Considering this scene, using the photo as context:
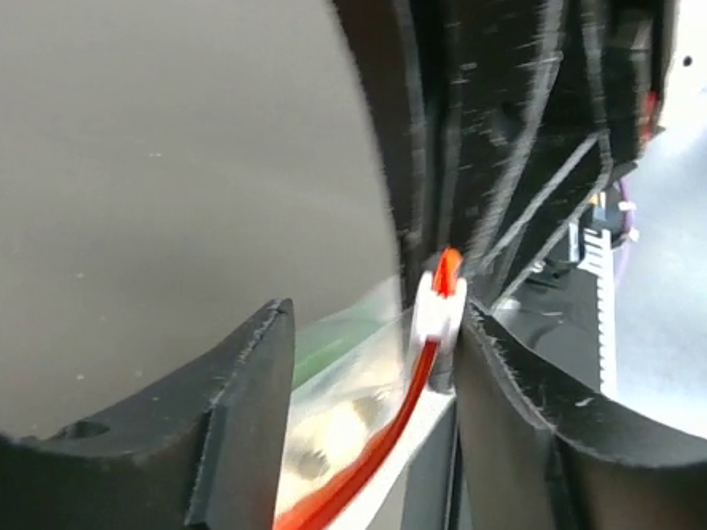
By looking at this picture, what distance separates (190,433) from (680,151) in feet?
2.346

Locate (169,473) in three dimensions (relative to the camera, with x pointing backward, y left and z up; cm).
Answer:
(-6.5, 1.9, -2.1)

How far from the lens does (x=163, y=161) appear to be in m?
0.479

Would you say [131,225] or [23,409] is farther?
[131,225]

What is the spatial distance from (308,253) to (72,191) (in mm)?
177

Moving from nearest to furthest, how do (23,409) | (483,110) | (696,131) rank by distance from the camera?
1. (483,110)
2. (23,409)
3. (696,131)

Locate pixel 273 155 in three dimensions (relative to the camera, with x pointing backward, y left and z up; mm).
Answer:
(-511, 66, 91)

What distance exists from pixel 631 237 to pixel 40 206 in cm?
50.9

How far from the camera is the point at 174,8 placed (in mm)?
540

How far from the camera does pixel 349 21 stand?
0.128 metres

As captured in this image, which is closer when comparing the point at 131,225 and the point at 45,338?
the point at 45,338

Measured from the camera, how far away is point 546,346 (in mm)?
510

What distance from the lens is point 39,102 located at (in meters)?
0.467

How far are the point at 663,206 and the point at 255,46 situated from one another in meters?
0.431

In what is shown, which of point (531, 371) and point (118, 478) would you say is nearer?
point (118, 478)

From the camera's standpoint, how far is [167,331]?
430mm

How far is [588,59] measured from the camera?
0.129m

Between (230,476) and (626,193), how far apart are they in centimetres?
60.6

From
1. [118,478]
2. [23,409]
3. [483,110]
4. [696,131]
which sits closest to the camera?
[118,478]

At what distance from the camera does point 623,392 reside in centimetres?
51.5

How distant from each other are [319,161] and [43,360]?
25.5 centimetres

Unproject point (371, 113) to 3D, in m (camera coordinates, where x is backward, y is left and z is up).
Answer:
(-0.142, -0.004, 0.035)

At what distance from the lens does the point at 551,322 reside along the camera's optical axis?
1.710 feet
